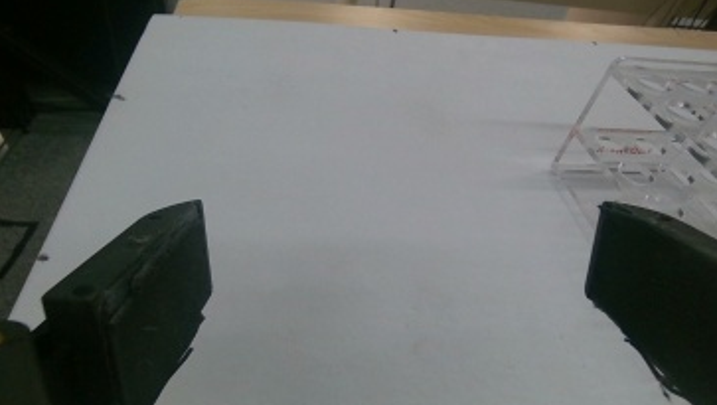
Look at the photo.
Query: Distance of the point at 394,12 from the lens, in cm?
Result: Around 46.0 cm
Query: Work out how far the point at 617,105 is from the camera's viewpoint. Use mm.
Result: Around 335 mm
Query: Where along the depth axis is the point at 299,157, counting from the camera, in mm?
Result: Around 241 mm
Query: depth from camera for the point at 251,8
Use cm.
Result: Around 41.9 cm
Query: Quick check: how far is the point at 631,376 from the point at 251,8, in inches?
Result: Around 16.4 in
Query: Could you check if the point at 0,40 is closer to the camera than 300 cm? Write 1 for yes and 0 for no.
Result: 1
